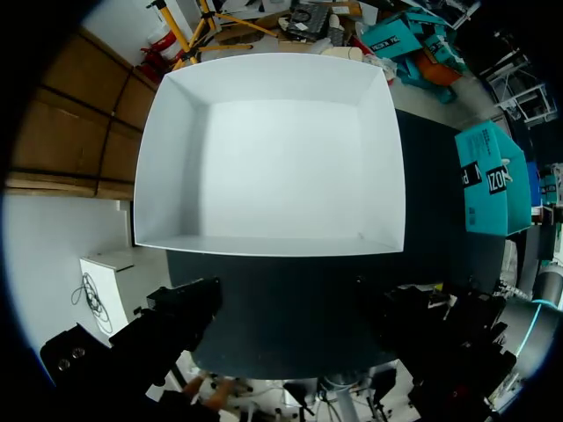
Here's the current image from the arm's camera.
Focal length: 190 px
<question>The point at (331, 324) from the point at (257, 171), distance?
[A] 0.50 meters
[B] 0.25 meters
[C] 0.70 meters
[D] 0.36 meters</question>
<answer>[D] 0.36 meters</answer>
<question>Determine whether the point at (331, 324) is located at a distance greater than 0.6 meters from the camera.
[A] Yes
[B] No</question>
<answer>[B] No</answer>
<question>how far the point at (246, 178) from the point at (195, 92)
[A] 0.13 meters
[B] 0.22 meters</question>
<answer>[B] 0.22 meters</answer>
<question>The point at (368, 185) and the point at (212, 258): distance?
[A] 0.17 meters
[B] 0.66 meters
[C] 0.33 meters
[D] 1.31 meters</question>
<answer>[C] 0.33 meters</answer>
<question>Depth of the point at (212, 258) from the viewer?
[A] 0.54 meters
[B] 0.34 meters</question>
<answer>[B] 0.34 meters</answer>
<question>Is the point at (257, 171) less than 0.26 meters out from the lens?
[A] Yes
[B] No</question>
<answer>[B] No</answer>
<question>How far does the point at (368, 185) lie from the point of view of this shot?
[A] 0.22 meters
[B] 0.46 meters
[C] 0.68 meters
[D] 0.32 meters</question>
<answer>[D] 0.32 meters</answer>
